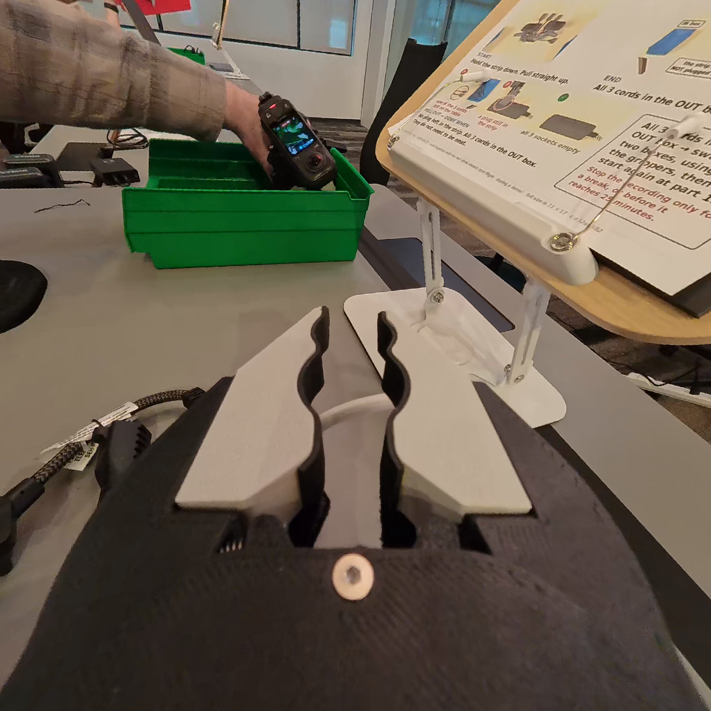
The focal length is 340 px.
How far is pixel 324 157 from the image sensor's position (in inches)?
15.24

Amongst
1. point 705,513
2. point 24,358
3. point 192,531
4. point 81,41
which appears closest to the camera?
point 192,531

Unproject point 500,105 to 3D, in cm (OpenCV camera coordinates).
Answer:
(11.2, -19.4, 25.6)

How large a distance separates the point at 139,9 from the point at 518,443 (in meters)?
1.654

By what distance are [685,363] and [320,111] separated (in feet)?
16.498

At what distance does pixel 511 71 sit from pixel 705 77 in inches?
5.21

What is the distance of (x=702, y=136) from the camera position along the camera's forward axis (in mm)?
168

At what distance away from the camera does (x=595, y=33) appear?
229 mm

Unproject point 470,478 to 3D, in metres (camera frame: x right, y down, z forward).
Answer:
(0.023, 0.025, 0.069)

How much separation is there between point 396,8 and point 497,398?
5742mm

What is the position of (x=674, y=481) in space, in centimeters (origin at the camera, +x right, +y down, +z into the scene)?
(26.5, 10.4, 28.5)

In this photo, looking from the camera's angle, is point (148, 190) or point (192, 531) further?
point (148, 190)

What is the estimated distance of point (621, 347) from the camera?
1649 millimetres

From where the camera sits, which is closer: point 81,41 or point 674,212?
point 674,212

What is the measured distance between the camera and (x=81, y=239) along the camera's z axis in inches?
17.75

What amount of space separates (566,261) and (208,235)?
381mm

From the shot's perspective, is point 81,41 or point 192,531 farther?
point 81,41

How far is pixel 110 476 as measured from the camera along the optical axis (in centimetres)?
20.8

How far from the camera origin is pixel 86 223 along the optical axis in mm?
483

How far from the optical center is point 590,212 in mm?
182

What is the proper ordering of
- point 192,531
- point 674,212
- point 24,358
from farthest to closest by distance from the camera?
point 24,358 > point 674,212 > point 192,531

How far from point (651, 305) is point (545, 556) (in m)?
0.156

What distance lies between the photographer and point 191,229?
392 millimetres
